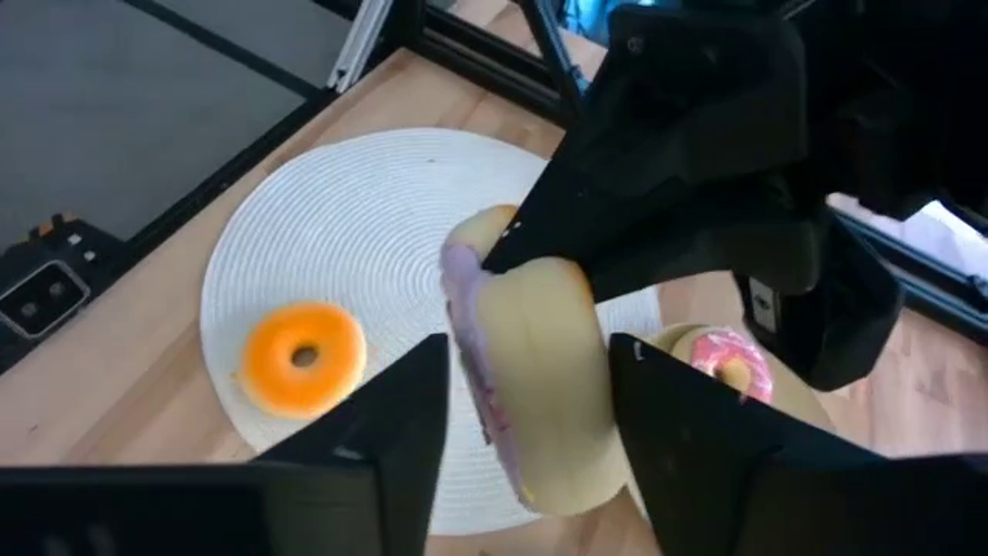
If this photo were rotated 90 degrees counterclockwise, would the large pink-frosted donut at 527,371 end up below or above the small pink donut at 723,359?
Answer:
Below.
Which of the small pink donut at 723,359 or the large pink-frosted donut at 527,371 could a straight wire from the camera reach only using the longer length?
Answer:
The small pink donut.
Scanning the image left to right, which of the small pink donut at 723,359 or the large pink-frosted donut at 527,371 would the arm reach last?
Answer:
The small pink donut.
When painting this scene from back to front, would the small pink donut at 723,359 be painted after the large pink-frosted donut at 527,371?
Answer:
No.
